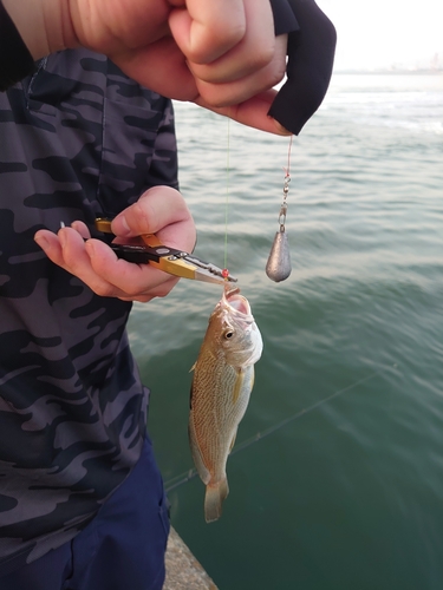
<question>Find the distance between the fishing pliers @ (165,257) and the spot at (165,209).</question>
<answer>6.4 cm</answer>
<question>Find the distance between the spot at (54,498) and the spot at (51,246).</question>
<answer>24.4 cm</answer>
<question>What's the distance to the fishing pliers @ (165,257) from the camera position?</question>
<answer>46.0 cm</answer>
<question>Determine whether the spot at (18,457) is located at a distance greater than 23 cm from the camera. Reply YES or NO.</question>
<answer>YES</answer>
